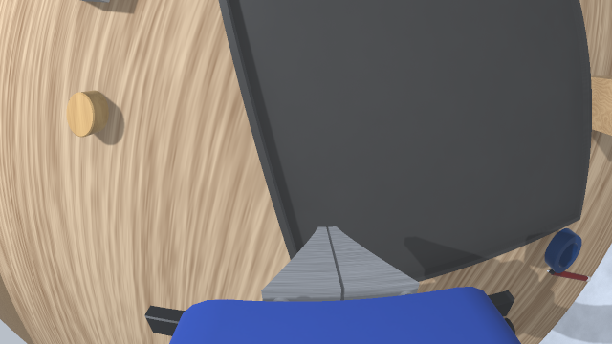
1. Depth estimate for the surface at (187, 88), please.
177 mm
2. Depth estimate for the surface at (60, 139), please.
191 mm
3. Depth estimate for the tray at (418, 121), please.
178 mm
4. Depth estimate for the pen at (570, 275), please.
222 mm
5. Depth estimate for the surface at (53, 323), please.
297 mm
